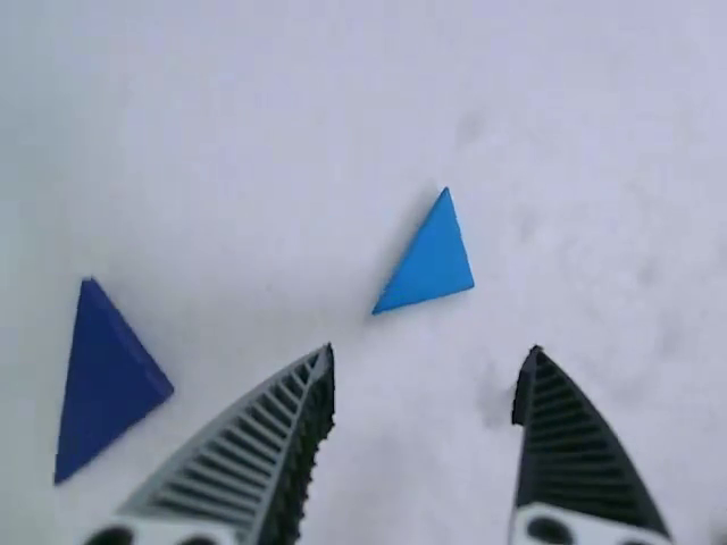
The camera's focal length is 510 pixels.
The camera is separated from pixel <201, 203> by 7 in.
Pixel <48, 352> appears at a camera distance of 7 in.
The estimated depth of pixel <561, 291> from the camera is 7 in.
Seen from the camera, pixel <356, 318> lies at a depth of 7 in.
